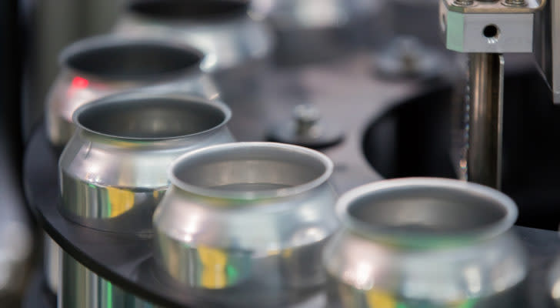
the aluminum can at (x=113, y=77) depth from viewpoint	22.4 inches
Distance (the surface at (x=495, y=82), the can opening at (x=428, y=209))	3.3 inches
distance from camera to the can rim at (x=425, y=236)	15.7 inches
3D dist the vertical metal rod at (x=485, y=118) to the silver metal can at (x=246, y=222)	4.9 inches
